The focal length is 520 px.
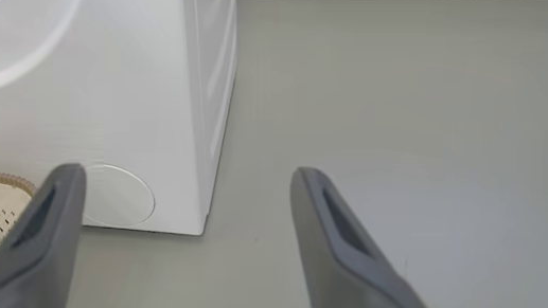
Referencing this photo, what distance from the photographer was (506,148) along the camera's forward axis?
30.46 inches

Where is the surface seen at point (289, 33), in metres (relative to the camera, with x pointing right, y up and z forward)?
(0.032, 0.238, 1.038)

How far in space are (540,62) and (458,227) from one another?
17.29 inches

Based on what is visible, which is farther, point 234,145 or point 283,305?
point 234,145

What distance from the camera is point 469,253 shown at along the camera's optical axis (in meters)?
0.632

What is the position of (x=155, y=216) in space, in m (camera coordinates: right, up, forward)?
(-0.134, -0.072, 0.593)

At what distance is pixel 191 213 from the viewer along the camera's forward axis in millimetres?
585

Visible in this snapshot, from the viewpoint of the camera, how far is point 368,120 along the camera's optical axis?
2.694 feet

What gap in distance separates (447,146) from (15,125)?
567 mm

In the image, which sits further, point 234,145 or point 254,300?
point 234,145

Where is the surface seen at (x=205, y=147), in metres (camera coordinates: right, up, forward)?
(-0.075, 0.006, 0.577)

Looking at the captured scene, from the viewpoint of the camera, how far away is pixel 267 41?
1013 millimetres

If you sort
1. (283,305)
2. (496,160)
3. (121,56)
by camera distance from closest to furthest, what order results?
(121,56) → (283,305) → (496,160)

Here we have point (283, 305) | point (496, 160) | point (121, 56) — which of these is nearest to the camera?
point (121, 56)

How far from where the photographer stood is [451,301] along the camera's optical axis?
1.922 ft

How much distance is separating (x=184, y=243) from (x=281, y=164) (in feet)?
0.606

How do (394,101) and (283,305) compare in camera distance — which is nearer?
(283,305)

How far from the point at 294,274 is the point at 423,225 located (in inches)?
6.65

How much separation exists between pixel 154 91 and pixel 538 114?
603mm

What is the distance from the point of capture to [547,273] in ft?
2.018

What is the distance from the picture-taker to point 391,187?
0.708 m

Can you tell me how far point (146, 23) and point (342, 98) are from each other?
1.574ft

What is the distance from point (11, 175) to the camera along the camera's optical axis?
1.742 ft
